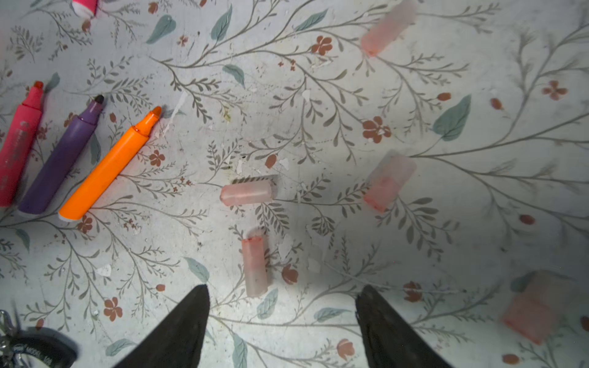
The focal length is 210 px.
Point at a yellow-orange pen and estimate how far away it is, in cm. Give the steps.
Position in the image: (105, 173)
Endpoints: (64, 220), (160, 108)
Size in pixels = √((160 − 64)² + (220 − 108)²) = 148 px
Physical size ≈ 12.1 cm
Distance = focal length × physical size ÷ size in pixels = 210 × 12.1 ÷ 148 = 17.2 cm
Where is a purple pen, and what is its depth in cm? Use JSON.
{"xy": [40, 194], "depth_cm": 18.5}
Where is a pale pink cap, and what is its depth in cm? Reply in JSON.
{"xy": [252, 246], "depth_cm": 14.6}
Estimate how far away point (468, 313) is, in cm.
12.7
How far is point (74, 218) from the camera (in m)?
0.18
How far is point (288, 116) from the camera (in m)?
0.16
